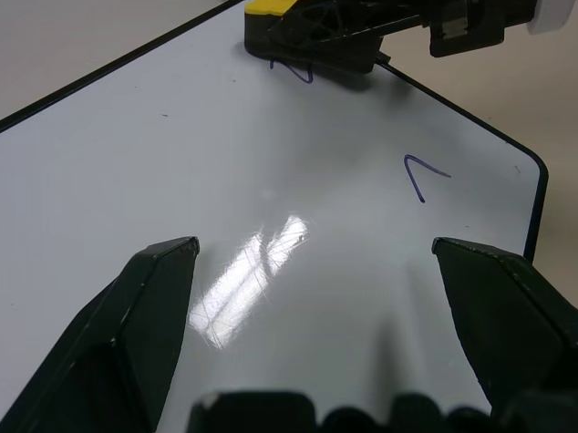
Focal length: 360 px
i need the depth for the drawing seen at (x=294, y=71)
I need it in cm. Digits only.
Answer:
18.2
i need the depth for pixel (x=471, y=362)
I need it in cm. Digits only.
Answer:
8.3
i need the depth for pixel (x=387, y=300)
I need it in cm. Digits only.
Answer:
12.5
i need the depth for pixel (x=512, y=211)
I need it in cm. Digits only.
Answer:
16.7
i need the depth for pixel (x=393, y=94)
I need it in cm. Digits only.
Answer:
19.2
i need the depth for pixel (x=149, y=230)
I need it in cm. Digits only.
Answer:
11.9
